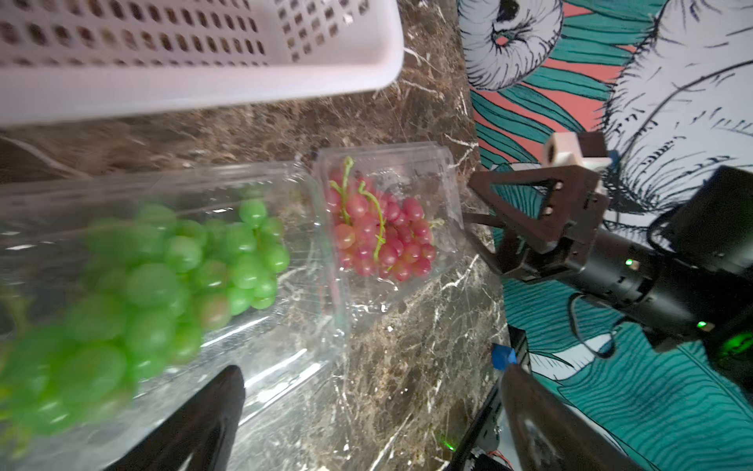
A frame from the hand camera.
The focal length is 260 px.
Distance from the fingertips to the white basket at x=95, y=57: 221 mm.
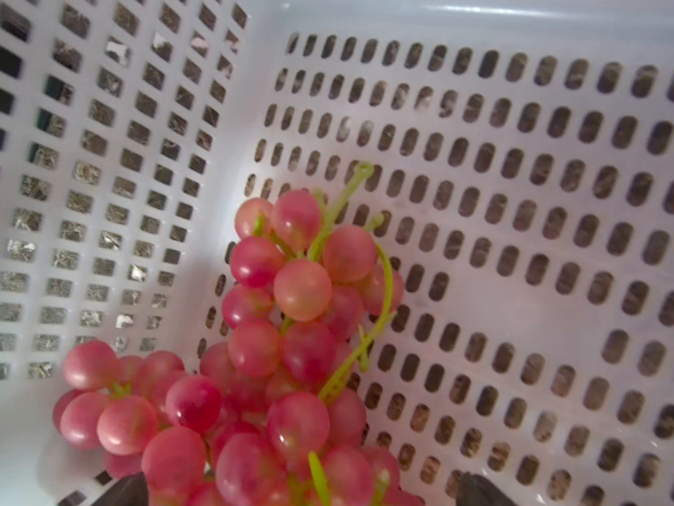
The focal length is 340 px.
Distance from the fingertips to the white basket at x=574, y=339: 102 mm.
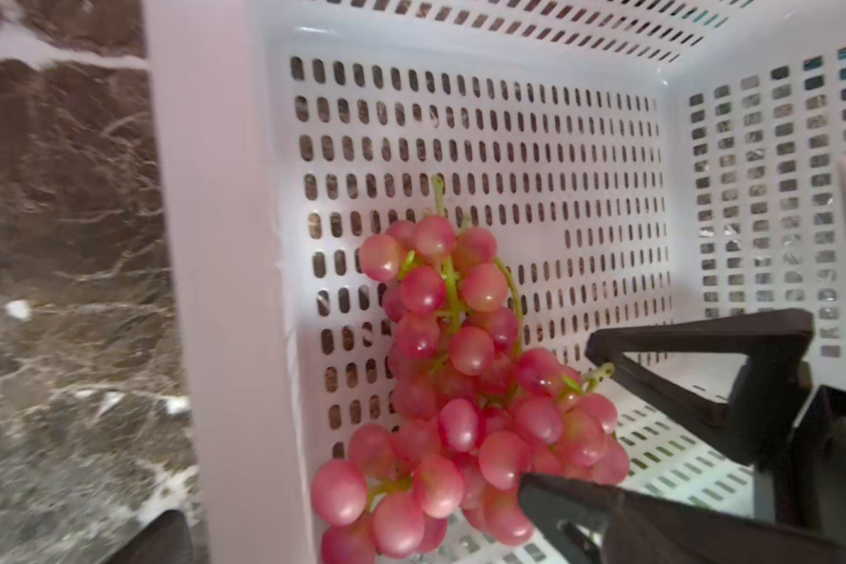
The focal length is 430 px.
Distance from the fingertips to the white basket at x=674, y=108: 330 mm.
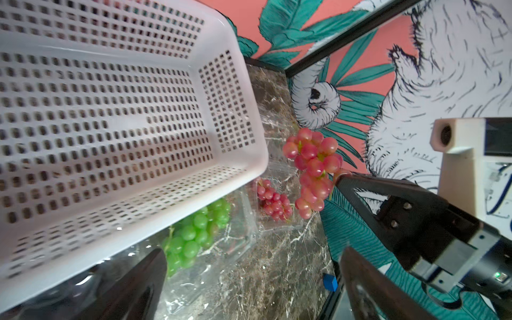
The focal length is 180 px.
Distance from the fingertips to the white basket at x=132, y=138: 258 mm.
